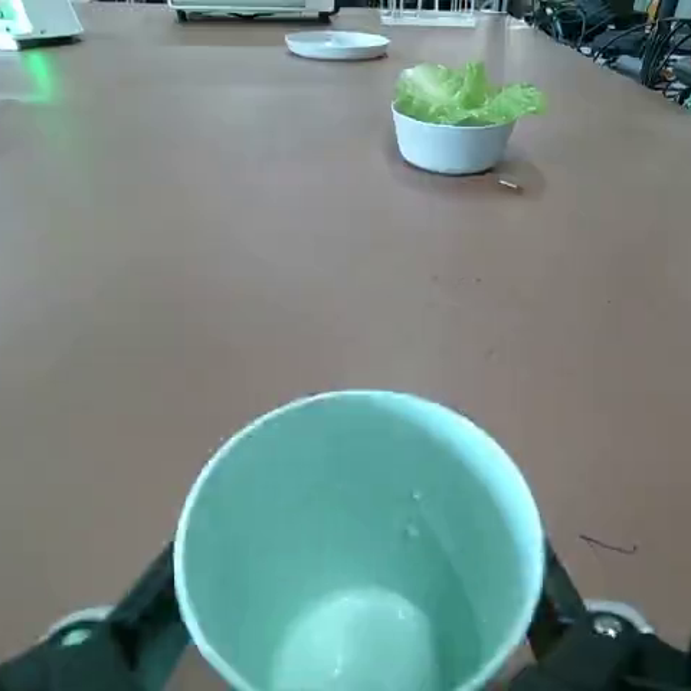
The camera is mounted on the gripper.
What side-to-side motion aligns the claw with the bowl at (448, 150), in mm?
right: 55 millimetres

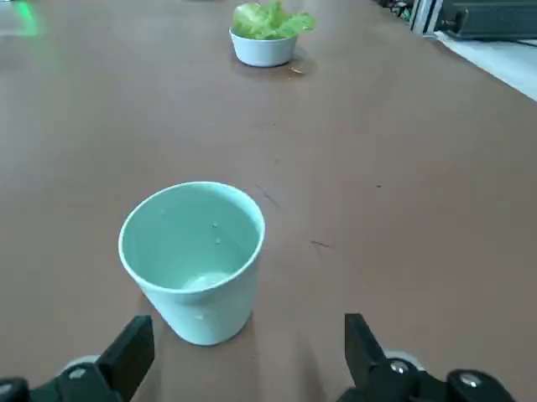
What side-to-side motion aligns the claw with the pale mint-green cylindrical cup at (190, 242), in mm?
left: 45 millimetres

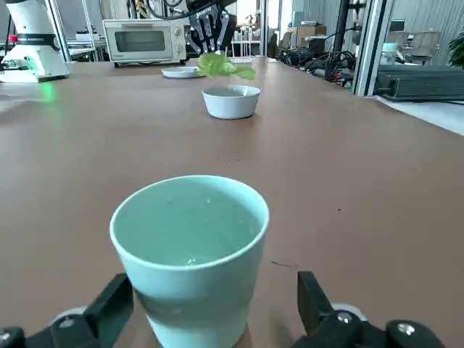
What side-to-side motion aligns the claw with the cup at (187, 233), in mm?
left: 20 millimetres

